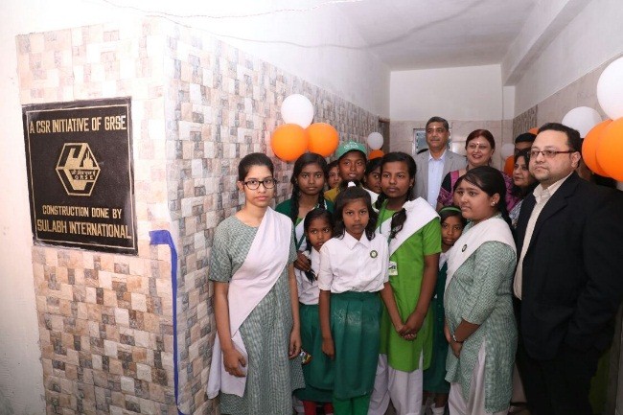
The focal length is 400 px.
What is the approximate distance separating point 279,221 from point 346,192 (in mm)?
381

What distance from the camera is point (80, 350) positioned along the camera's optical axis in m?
1.96

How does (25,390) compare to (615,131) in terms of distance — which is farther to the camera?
(25,390)

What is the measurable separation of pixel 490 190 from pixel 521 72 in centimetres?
453

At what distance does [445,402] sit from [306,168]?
1649mm

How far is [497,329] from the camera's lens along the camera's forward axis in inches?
73.1

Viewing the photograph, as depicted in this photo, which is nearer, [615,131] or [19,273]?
[615,131]

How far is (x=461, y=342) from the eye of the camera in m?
1.97

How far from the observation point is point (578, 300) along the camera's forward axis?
1610mm

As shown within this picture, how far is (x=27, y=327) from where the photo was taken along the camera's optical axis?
6.91ft

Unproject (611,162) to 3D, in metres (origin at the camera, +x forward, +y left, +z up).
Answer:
(1.40, -1.06, 0.16)

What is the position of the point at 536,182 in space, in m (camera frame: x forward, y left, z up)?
(2.45, -1.39, 0.15)

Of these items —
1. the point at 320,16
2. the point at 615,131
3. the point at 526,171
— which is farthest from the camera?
the point at 320,16

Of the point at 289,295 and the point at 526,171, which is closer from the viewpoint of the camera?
the point at 289,295

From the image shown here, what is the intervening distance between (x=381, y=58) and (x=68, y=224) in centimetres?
531

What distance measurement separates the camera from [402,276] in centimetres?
211

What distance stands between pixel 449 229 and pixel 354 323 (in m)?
0.79

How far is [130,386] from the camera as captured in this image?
1.86 metres

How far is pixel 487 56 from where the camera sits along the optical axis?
6.11 meters

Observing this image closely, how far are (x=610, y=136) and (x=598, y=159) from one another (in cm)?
10

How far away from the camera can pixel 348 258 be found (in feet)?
6.60

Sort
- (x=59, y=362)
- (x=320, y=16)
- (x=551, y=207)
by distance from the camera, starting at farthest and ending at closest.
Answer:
(x=320, y=16) > (x=59, y=362) > (x=551, y=207)

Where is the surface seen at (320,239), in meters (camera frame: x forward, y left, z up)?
(2.13, -0.05, -0.17)
